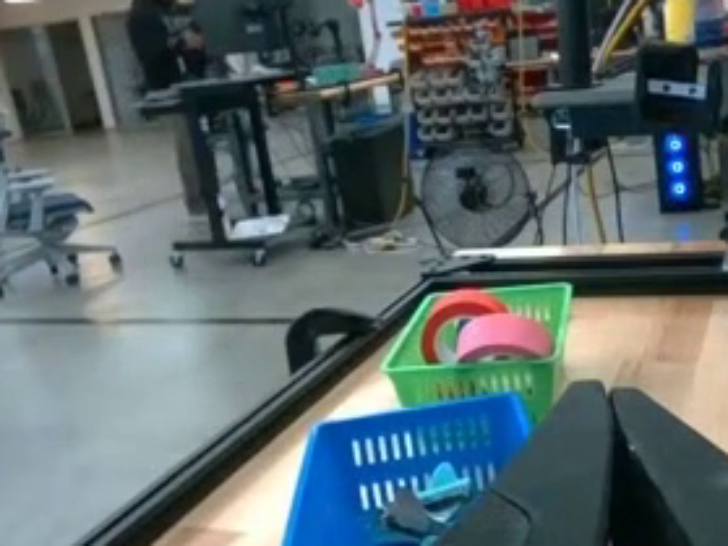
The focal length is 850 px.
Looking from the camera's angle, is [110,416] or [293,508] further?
[110,416]

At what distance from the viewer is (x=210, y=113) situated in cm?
379.7

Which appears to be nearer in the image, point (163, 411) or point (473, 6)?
point (163, 411)

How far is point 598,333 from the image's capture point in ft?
1.796

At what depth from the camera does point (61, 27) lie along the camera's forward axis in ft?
17.121

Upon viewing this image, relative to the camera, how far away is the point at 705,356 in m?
0.479

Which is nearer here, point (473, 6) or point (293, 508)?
point (293, 508)

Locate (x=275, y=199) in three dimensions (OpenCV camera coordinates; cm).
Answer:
(-39.0, -34.0, 410.3)

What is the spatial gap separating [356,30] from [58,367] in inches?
83.37

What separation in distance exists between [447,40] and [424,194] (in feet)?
2.904

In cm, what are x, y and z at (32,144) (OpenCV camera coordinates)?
(-194.2, -76.8, 554.4)

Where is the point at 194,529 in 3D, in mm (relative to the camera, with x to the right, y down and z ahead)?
(-86, 134, 467)

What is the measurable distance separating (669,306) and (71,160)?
5.271 meters

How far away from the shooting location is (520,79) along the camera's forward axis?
12.882ft

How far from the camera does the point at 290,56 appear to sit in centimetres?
372.9

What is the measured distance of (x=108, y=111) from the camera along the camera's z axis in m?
5.344

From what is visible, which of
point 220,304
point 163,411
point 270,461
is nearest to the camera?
point 270,461

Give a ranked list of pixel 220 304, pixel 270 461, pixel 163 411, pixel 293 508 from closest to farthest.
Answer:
pixel 293 508 → pixel 270 461 → pixel 163 411 → pixel 220 304

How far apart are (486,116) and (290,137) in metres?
1.172

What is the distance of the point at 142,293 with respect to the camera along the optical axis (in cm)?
382.2

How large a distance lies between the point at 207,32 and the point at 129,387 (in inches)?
59.72

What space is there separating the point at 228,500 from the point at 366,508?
0.296 ft

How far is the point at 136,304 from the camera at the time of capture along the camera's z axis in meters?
3.683
